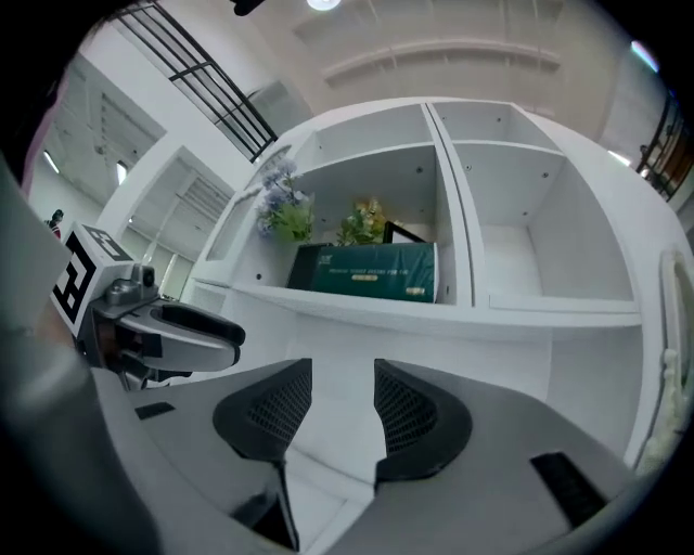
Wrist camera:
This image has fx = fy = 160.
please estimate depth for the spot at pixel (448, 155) 21.9 cm.
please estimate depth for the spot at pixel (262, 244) 37.5 cm.
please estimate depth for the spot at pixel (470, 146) 21.7 cm.
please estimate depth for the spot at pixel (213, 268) 36.4 cm.
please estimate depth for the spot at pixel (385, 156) 29.6 cm.
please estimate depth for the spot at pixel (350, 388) 36.3 cm.
